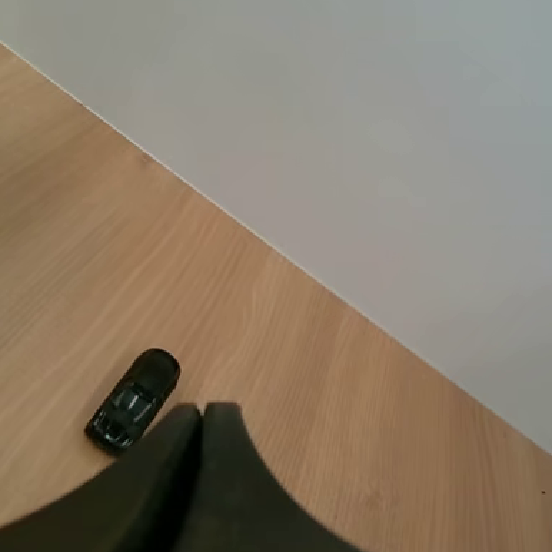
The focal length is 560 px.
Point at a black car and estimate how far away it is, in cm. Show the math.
Position in the image: (127, 411)
Endpoints: (101, 446), (169, 354)
Span in pixels = sqrt((169 - 101)^2 + (446 - 354)^2) = 114 px
Physical span: about 6.5 cm
Depth = focal length * physical span / span in pixels = 560 * 6.5 / 114 = 31.9 cm
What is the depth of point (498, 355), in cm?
48.1
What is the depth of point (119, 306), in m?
0.351
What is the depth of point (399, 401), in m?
0.451
